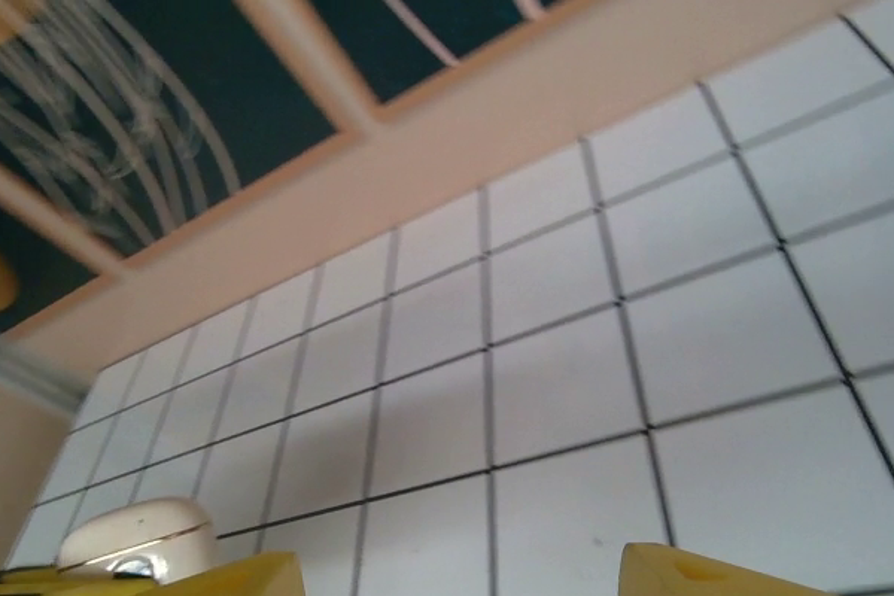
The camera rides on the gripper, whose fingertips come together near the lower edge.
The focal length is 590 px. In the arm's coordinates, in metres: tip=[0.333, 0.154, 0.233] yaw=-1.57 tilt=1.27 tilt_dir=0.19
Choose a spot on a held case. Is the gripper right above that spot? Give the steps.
Held case: pixel (133, 537)
Going straight down, the gripper lands: below the picture
Error right in the picture ≈ -0.150 m
Error up in the picture ≈ 0.060 m
Picture right, in the arm's axes = (cos(yaw), sin(yaw)) = (cos(-1.57), sin(-1.57)) = (0.001, -1.000)
Picture up, in the arm's axes = (-sin(yaw), cos(yaw)) = (1.000, 0.001)
Move = error right × picture right + error up × picture up = -0.150 × (0.001, -1.000) + 0.060 × (1.000, 0.001) = (0.060, 0.150) m
Goal = tip + move = (0.333, 0.154) + (0.060, 0.150) = (0.393, 0.304) m
Length of the move = √(0.060² + 0.150²) = 0.162 m
Lined up (within 0.02 m)? 0.162 ≥ 0.02, so no
